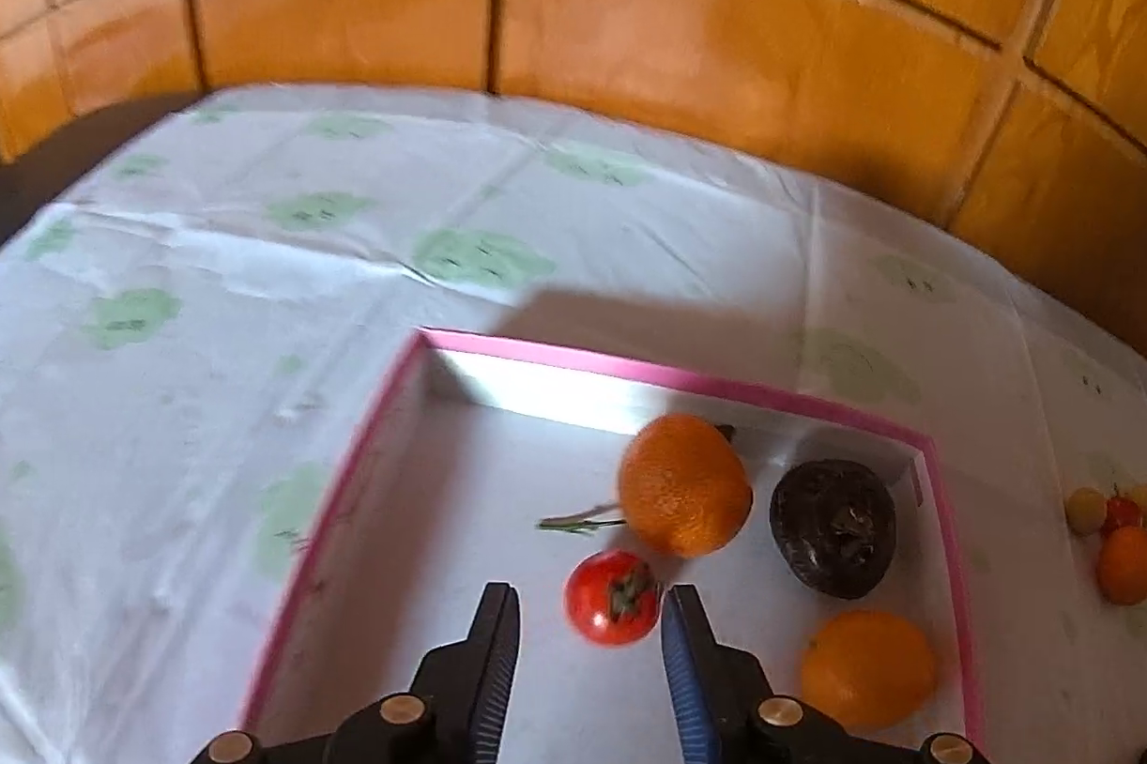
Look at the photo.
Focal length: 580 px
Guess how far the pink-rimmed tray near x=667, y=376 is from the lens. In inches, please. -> About 7.4 in from the camera.
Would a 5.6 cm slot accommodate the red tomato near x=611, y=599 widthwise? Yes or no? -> yes
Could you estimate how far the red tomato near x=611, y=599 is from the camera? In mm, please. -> Looks like 143 mm.
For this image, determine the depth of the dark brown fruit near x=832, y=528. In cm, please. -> It's about 16.1 cm away.
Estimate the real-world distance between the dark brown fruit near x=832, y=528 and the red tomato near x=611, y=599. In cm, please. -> 7.1 cm or so.
